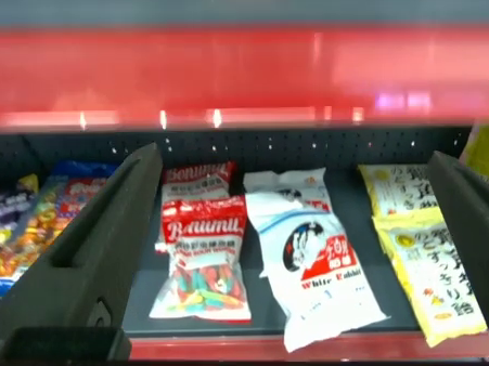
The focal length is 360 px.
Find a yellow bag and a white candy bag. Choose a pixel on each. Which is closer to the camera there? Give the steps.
Yellow bag: at (416, 243), depth: about 51.6 cm
White candy bag: at (318, 280), depth: about 45.4 cm
Compare the depths: 45.4 < 51.6
Answer: white candy bag
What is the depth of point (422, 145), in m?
0.612
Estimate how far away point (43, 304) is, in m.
0.068
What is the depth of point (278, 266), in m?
0.478
